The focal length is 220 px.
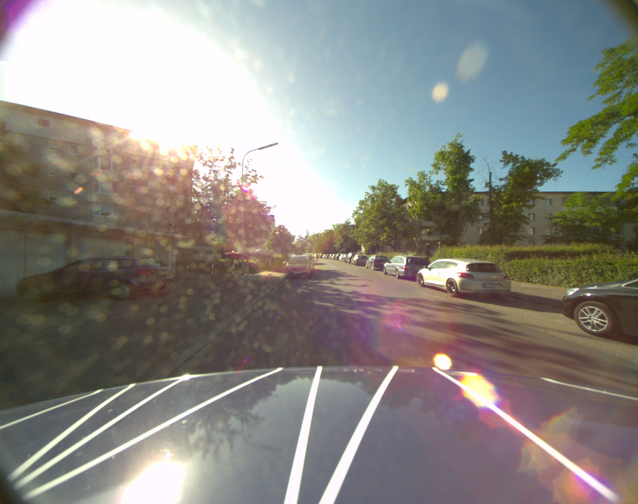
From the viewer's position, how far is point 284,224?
44119mm

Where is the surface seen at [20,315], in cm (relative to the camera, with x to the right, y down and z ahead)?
(-809, 164, 605)

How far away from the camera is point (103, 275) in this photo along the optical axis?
7096 mm

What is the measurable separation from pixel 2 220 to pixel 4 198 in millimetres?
20124

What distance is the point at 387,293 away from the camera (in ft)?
30.3

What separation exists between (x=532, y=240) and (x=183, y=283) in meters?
57.5

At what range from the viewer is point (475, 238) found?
42885 mm

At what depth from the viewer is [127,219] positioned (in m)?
27.0

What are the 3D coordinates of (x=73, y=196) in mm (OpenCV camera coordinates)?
(-27401, -6498, 24885)

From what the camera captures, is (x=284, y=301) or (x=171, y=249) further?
(x=171, y=249)

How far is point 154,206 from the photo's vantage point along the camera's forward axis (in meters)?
28.4

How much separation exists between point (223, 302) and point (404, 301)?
246 inches

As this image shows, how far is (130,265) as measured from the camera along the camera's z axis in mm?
7296

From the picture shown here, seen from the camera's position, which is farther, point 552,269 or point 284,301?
point 552,269

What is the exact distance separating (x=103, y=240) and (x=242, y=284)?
6.70 m

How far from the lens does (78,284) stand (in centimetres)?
695

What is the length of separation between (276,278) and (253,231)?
57.0ft

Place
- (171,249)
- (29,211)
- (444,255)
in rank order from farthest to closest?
(29,211), (444,255), (171,249)

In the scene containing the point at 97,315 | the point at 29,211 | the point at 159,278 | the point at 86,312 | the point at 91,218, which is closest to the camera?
the point at 97,315

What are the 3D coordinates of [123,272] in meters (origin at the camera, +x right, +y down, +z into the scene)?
(-6.46, 0.58, 7.38)

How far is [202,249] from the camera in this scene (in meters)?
31.4

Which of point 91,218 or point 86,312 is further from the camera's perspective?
point 91,218

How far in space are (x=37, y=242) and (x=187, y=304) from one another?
20.9 ft
